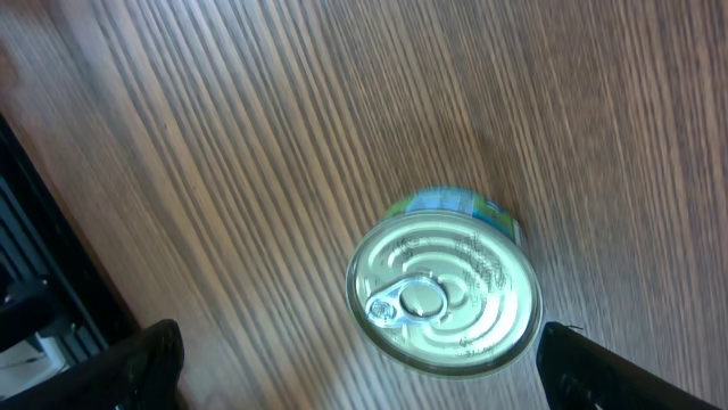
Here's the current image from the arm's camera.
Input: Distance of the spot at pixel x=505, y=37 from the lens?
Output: About 13.4 cm
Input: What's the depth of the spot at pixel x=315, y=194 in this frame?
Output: About 18.1 cm
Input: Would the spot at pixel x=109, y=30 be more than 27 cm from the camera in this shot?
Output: No
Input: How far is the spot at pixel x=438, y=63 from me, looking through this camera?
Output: About 14.4 cm
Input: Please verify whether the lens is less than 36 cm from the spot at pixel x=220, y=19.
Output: Yes
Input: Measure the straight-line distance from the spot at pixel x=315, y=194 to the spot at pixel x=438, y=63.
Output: About 8.2 cm
